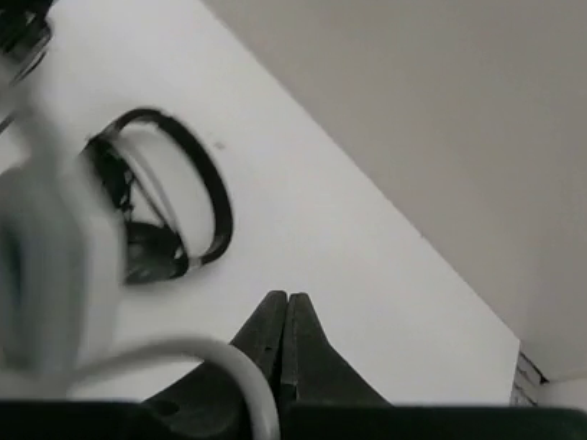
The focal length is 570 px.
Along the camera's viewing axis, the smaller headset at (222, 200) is 56.6 centimetres out.
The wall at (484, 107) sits 60.6 centimetres from the camera.
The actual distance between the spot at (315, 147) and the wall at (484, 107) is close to 20.6 centimetres.
